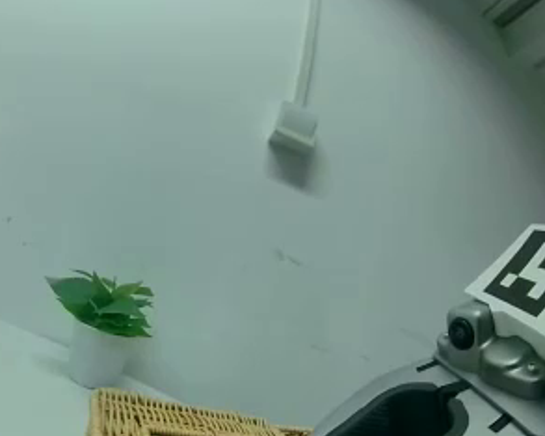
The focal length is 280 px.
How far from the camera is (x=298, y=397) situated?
0.566m

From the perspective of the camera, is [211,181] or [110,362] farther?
[211,181]

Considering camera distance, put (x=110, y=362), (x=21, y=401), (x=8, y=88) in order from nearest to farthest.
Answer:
(x=21, y=401), (x=110, y=362), (x=8, y=88)

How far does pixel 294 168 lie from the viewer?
0.697 metres

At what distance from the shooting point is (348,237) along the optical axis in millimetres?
707

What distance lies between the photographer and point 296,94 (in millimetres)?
757

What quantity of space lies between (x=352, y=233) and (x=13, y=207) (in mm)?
767

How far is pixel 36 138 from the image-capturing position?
495 mm

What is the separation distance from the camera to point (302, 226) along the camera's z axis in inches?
26.19

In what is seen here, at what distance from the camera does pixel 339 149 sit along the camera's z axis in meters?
0.762

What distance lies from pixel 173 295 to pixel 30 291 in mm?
307

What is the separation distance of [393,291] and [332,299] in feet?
0.607

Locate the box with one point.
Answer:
(198, 429)

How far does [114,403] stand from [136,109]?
0.621 m

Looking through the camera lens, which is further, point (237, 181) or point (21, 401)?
point (237, 181)

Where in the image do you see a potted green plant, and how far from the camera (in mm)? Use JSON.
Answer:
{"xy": [101, 325], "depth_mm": 314}

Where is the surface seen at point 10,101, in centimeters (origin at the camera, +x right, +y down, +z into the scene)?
(-57.0, -33.9, 49.4)

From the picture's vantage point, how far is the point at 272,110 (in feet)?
2.357

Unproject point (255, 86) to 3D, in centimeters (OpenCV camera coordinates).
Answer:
(-2.5, -32.0, 72.2)
